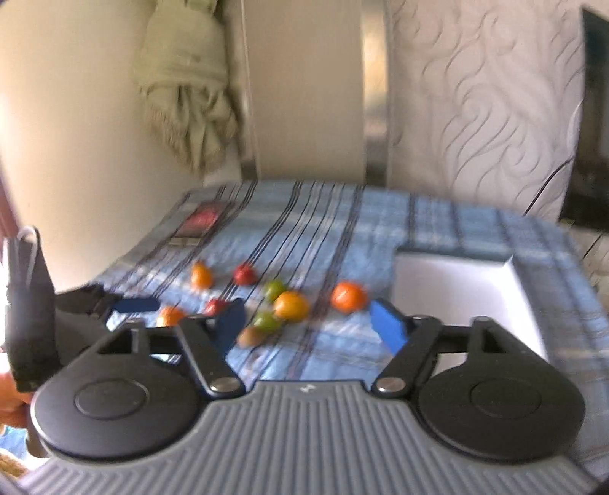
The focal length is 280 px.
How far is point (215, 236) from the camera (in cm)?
48.6
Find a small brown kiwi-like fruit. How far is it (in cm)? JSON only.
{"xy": [250, 337], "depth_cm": 27.7}
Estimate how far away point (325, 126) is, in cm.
62.0
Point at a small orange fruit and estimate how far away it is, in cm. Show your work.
Position in the image: (347, 298)
Endpoints: (342, 312), (357, 283)
Size in pixels = sqrt((357 - 342)^2 + (312 - 283)^2) = 33 px
Physical size ≈ 3.6 cm
Distance from the camera = focal length * physical size / size in pixels = 280 * 3.6 / 33 = 30.5 cm
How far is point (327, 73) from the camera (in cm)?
55.4
